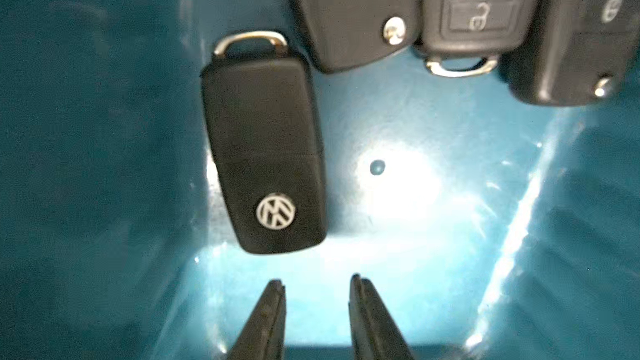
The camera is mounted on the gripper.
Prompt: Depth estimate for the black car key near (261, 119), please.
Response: 7.9 cm or so.

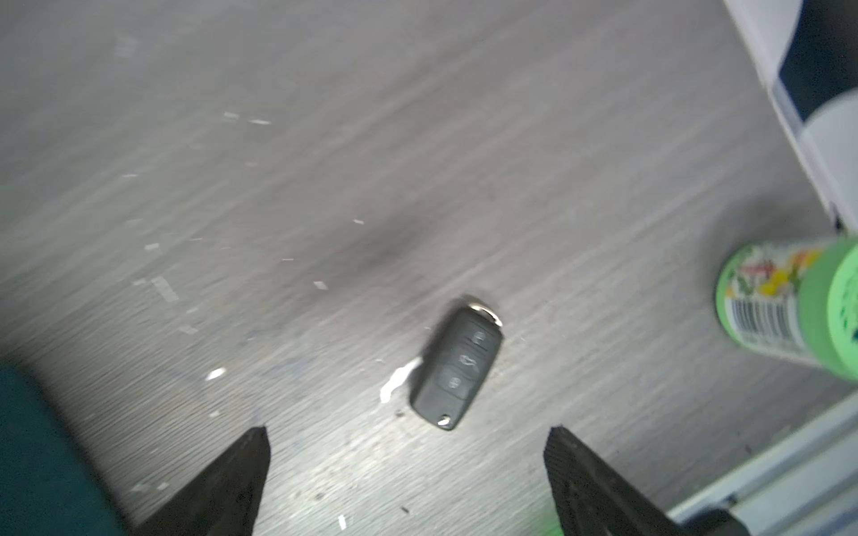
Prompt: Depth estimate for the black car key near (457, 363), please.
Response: 16.6 cm or so.

